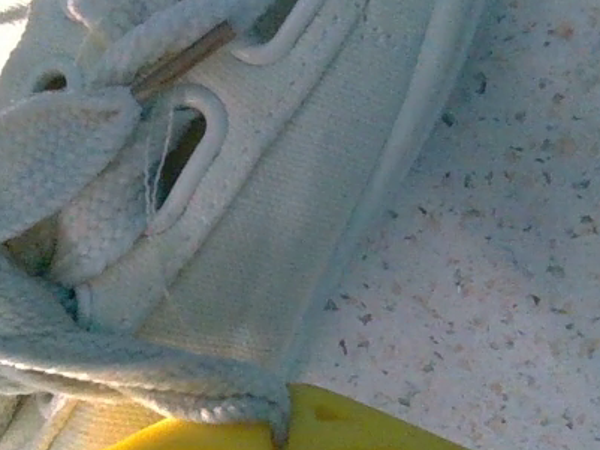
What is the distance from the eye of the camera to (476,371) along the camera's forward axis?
0.486 feet

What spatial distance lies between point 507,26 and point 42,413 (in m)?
0.117

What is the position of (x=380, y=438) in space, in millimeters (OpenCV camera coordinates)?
(10, 26, 73)

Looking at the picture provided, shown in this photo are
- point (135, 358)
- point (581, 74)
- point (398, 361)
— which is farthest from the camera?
point (398, 361)

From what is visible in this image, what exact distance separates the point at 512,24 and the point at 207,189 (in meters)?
0.082

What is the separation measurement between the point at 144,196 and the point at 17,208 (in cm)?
1.8

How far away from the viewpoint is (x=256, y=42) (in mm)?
84

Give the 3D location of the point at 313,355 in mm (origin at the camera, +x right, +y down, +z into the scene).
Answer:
(3, 34, 157)

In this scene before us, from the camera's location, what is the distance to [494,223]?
0.453 ft

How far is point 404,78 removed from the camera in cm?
9.6

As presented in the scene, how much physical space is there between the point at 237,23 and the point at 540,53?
0.250 ft

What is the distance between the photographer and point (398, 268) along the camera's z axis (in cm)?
14.6

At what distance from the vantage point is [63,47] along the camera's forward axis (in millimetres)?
93

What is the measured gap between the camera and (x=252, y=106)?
0.085m

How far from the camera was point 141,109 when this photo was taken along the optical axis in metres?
0.082

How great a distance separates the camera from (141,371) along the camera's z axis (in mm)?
76

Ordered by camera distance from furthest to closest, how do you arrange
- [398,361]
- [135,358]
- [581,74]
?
[398,361]
[581,74]
[135,358]

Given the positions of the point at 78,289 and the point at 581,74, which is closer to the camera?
the point at 78,289

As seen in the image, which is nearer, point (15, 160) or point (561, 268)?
point (15, 160)

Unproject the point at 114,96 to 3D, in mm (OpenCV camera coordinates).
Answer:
(-26, -18, 81)

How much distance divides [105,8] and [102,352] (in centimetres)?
5.1
